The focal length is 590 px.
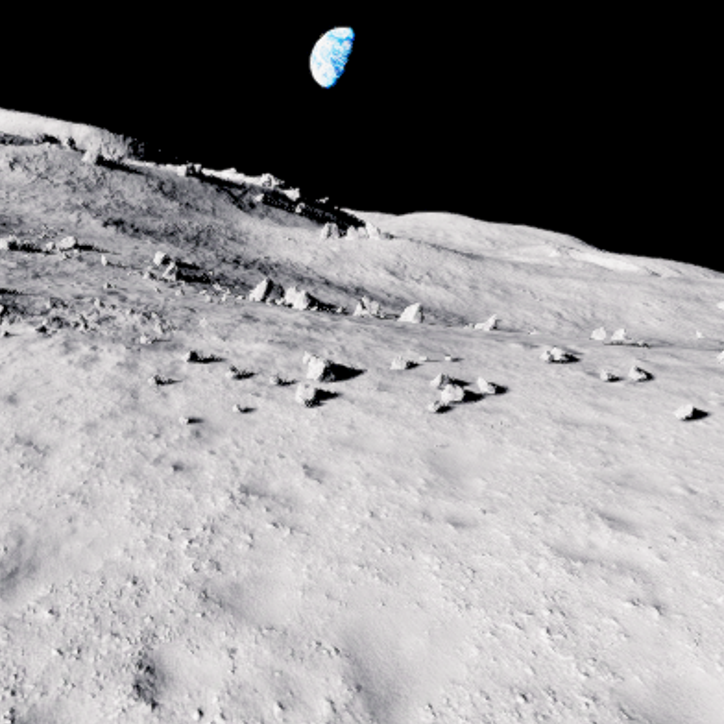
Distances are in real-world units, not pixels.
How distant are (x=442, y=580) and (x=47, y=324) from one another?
48.0 feet

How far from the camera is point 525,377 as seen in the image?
13.3 metres

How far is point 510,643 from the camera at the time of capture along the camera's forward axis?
19.2ft

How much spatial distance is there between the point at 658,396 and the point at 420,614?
824cm

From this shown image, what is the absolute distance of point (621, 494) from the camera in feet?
28.2

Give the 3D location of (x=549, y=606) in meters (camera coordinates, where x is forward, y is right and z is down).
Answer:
(6.36, 1.99, 2.65)

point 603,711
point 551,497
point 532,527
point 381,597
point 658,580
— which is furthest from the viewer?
point 551,497

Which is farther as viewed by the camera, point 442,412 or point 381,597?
point 442,412

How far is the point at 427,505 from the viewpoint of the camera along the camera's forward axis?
8.10 m

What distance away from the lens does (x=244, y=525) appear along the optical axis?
291 inches

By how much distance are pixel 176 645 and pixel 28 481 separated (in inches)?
161

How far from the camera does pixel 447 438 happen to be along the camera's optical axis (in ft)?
33.6

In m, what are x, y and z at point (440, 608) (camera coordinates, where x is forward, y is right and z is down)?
(6.25, 0.83, 2.66)

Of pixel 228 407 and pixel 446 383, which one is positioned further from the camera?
pixel 446 383

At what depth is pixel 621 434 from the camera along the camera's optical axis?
10495 mm

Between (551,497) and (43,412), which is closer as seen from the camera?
(551,497)

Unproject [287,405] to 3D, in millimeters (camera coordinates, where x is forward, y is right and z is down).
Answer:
(11532, -1508, 890)

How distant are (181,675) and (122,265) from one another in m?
43.0

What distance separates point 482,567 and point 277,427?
4.78m

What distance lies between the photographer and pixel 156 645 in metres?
5.43

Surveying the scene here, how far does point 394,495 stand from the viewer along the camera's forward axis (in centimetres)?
830

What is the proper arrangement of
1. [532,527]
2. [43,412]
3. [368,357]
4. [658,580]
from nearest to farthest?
[658,580] < [532,527] < [43,412] < [368,357]

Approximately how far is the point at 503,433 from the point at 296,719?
6709mm
